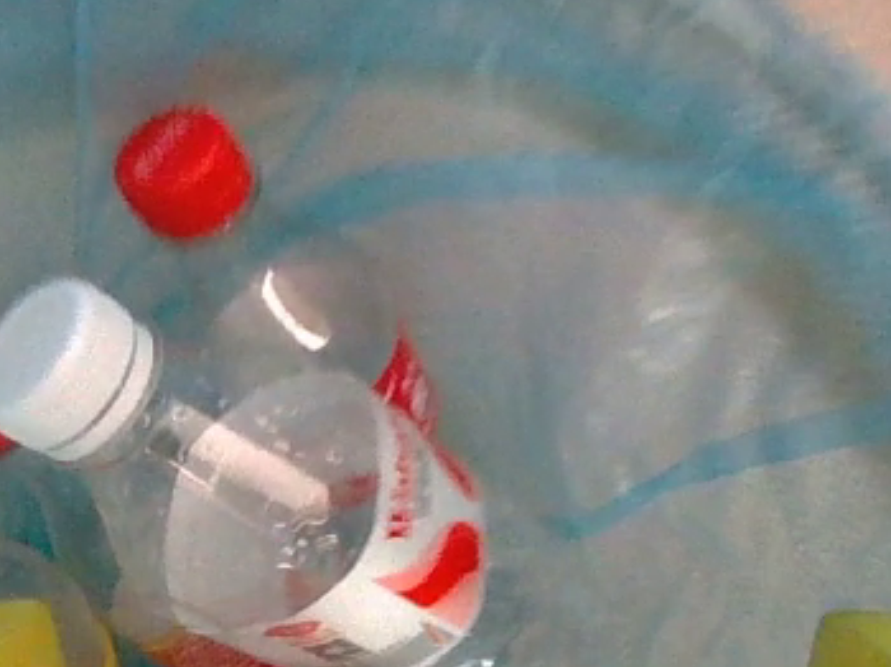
Answer true or false: in the wrist camera view, the gripper is to the left of the white cap at pixel (62,367). false
Of the gripper's right or left sides in the wrist camera view, which one has the white cap at pixel (62,367)? left
